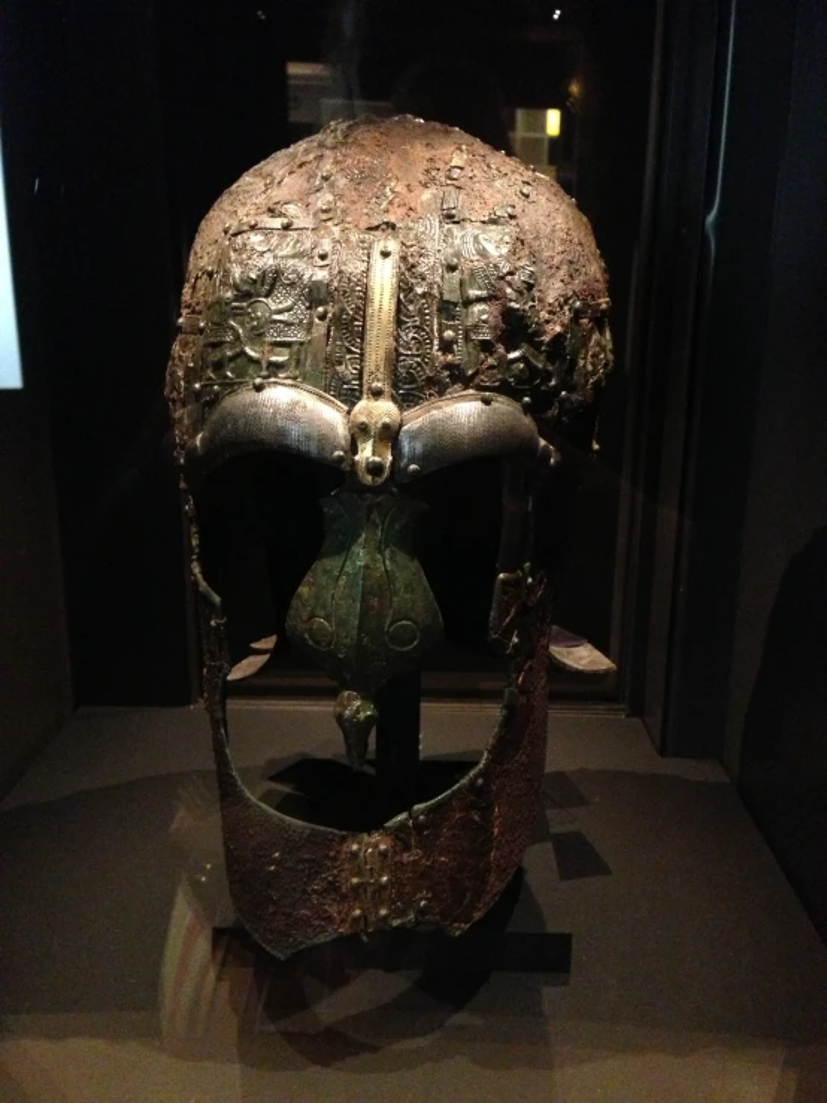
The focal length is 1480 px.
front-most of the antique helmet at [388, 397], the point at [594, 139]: The antique helmet at [388, 397]
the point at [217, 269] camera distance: 0.663 m
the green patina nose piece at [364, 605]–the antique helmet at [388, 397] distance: 0.089 m
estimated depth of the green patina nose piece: 0.635 m
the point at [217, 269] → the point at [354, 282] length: 0.069 m
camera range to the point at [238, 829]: 0.686 m
